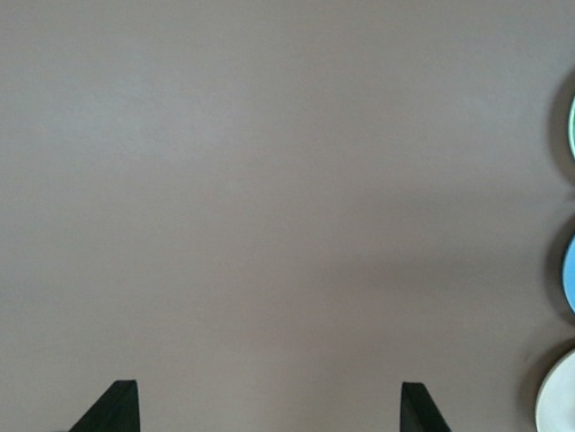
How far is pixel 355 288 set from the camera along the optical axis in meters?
0.621

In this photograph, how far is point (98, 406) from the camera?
128 mm

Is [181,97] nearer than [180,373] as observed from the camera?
Yes

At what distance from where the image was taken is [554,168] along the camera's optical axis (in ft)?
1.956

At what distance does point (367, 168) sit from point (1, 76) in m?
0.488

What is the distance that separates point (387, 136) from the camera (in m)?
0.591

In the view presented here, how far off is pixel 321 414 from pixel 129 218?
1.307ft

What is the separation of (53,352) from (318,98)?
51.9 centimetres

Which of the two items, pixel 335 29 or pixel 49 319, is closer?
pixel 335 29

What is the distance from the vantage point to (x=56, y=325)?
633mm

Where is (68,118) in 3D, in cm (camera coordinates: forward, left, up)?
(59.1, 28.6, 12.6)

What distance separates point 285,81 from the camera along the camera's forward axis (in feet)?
1.911

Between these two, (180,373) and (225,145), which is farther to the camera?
(180,373)

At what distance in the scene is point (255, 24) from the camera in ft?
1.880

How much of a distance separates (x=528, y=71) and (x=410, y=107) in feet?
0.525

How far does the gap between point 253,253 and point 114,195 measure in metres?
0.202

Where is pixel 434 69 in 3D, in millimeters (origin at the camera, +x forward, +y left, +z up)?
(579, -190, 189)

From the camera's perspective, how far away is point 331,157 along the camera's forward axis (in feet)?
1.954

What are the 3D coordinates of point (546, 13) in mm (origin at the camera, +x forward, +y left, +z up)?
(568, -331, 258)

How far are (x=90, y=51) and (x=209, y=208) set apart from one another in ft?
0.814

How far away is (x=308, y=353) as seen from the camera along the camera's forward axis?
63.6 centimetres
